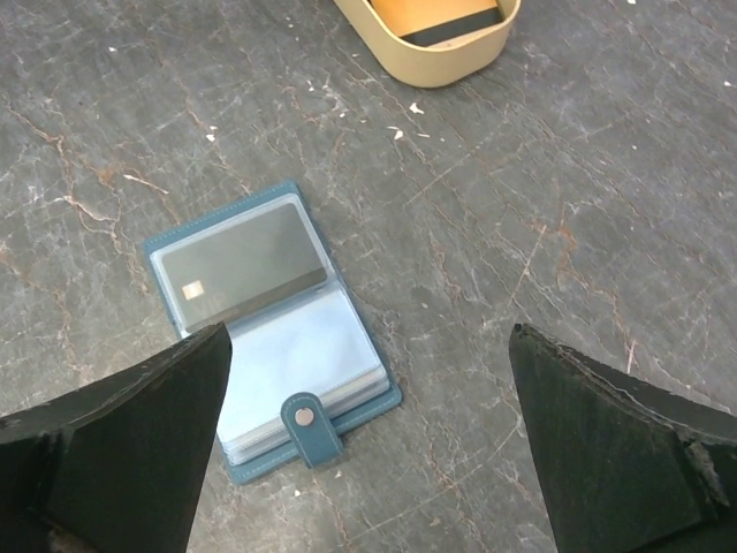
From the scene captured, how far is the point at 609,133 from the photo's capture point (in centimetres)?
34.7

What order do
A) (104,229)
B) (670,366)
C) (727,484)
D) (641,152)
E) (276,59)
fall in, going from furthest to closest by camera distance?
1. (276,59)
2. (641,152)
3. (104,229)
4. (670,366)
5. (727,484)

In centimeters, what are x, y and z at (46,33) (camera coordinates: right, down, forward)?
(-23.9, -18.0, 37.0)

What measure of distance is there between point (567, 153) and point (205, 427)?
0.999 ft

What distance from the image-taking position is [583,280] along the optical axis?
0.311 m

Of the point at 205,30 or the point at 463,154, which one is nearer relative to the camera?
the point at 463,154

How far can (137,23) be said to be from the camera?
0.374 m

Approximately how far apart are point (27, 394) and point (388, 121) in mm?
281

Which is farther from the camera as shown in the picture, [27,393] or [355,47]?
[355,47]

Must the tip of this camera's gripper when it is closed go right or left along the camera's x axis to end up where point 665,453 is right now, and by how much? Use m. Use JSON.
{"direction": "right", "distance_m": 0.042}

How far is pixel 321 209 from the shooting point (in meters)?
0.325

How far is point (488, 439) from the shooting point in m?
0.280

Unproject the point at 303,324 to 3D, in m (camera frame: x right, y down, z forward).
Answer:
(-0.037, 0.027, 0.285)

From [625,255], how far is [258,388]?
0.794 feet

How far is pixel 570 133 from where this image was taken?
346 mm

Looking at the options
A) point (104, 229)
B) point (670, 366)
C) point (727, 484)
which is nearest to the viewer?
point (727, 484)

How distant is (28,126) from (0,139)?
0.020 m

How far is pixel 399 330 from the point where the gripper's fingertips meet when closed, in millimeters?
152

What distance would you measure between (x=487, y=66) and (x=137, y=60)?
0.256 m

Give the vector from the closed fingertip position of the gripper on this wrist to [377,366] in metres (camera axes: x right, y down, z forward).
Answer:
(0.005, 0.033, 0.126)

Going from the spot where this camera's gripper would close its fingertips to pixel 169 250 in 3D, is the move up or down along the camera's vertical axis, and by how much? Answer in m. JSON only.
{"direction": "up", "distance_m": 0.033}

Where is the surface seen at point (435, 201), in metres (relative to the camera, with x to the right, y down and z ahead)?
(0.045, -0.050, 0.328)

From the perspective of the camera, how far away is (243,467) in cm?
26.9

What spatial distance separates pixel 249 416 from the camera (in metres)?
0.268

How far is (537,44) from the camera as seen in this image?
37.2 centimetres

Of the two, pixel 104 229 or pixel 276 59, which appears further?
pixel 276 59

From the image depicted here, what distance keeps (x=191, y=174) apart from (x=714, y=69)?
0.388 meters
